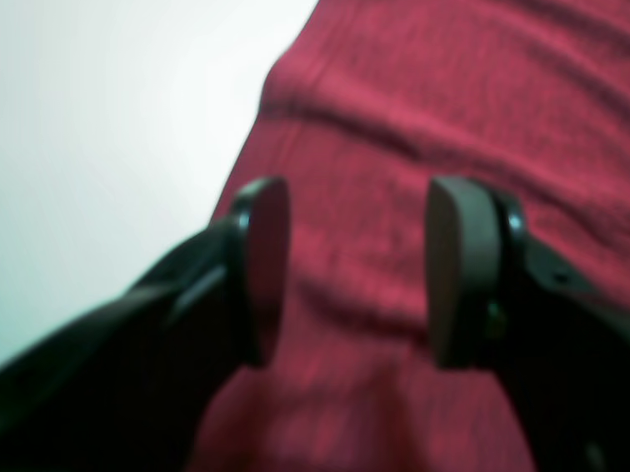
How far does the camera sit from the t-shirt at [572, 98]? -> The t-shirt at [572, 98] lies at roughly 20 cm from the camera.
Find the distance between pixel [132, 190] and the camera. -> The estimated depth of pixel [132, 190] from the camera is 19 cm.
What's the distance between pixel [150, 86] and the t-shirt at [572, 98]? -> The 3D distance between pixel [150, 86] and the t-shirt at [572, 98] comes to 19 cm.
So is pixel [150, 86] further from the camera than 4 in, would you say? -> yes
